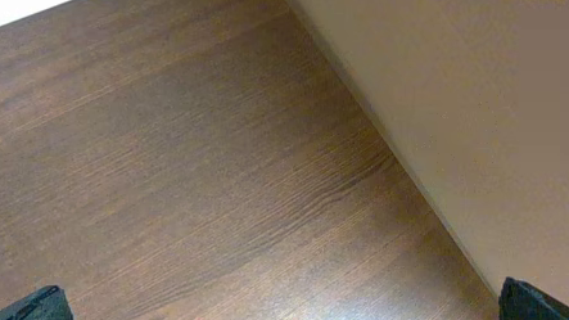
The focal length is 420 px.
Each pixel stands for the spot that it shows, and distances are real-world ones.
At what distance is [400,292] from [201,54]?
1.383ft

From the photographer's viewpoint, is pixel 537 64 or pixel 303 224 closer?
pixel 537 64

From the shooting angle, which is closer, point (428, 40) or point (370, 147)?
point (428, 40)

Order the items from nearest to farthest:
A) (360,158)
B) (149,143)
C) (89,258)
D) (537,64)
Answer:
(537,64) → (89,258) → (149,143) → (360,158)

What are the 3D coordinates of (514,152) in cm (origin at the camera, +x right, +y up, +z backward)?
(25.1, 0.9, -46.4)

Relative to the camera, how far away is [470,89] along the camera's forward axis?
1.548ft

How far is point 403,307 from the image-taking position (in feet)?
1.79

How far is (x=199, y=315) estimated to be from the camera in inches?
18.88

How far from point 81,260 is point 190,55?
11.90 inches

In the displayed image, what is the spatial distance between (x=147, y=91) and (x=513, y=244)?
505 millimetres

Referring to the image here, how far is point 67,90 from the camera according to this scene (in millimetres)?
523

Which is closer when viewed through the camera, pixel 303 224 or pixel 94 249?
pixel 94 249

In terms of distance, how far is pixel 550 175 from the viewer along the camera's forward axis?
1.442 ft

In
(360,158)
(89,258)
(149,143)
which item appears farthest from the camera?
(360,158)

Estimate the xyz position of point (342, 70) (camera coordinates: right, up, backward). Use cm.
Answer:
(8.7, 13.6, -63.4)

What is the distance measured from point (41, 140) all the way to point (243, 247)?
28.0 centimetres

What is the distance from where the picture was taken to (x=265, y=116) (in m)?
0.58

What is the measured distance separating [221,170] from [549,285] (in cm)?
42.2

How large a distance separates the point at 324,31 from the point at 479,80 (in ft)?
0.85

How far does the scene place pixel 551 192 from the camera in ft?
1.47

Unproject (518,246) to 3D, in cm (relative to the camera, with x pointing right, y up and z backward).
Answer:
(28.5, -10.5, -51.8)

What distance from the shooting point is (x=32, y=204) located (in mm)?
471

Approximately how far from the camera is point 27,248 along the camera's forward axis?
456mm
